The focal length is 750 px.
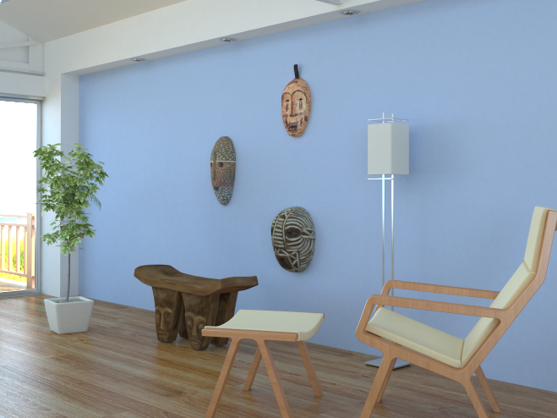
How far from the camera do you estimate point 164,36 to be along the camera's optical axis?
239 inches

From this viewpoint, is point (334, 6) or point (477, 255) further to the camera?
point (334, 6)

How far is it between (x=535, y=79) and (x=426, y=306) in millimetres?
1606

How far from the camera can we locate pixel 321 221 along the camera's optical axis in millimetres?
5139

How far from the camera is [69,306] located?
17.9ft

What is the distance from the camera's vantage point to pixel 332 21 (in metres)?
5.04

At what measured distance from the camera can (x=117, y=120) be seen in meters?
6.95

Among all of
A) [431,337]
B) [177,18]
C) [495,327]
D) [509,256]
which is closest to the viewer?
[495,327]

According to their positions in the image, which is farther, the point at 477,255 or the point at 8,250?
the point at 8,250

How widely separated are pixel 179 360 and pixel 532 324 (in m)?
2.08

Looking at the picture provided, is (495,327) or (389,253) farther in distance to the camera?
(389,253)

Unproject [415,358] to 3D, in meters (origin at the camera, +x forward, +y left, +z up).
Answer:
(3.15, -0.57, -0.62)

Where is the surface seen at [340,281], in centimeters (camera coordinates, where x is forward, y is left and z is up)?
(503, -41, -48)

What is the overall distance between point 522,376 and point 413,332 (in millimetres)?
981

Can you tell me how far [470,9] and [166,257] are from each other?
335 cm

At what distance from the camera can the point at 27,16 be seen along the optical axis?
22.9 feet

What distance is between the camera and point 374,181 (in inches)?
189

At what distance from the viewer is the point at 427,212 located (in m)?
4.53

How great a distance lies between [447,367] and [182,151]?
3620mm

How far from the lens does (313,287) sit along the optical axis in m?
5.20

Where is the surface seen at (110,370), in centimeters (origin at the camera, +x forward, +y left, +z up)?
(439, 98, -94)

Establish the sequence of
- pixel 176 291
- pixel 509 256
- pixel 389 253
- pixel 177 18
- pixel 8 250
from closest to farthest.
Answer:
pixel 509 256 < pixel 389 253 < pixel 176 291 < pixel 177 18 < pixel 8 250

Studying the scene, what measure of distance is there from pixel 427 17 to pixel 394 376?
2.12 meters
